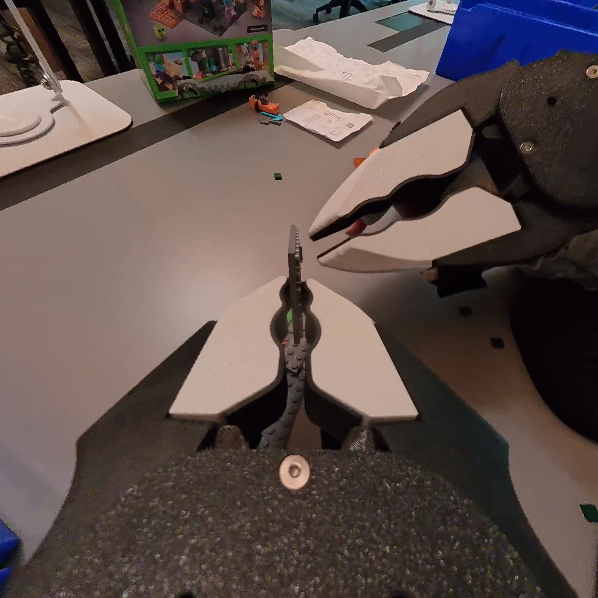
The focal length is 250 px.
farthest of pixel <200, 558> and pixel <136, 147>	pixel <136, 147>
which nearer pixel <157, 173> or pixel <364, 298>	pixel <364, 298>
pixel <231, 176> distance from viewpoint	29.8 cm
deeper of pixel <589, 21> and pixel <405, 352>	pixel <589, 21>
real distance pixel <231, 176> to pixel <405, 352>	29.4 cm
